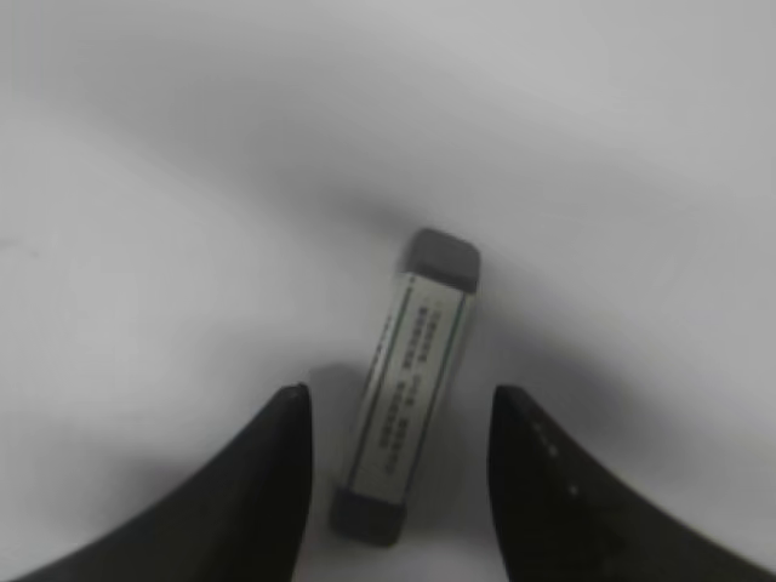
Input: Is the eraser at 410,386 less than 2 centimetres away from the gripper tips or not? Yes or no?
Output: yes
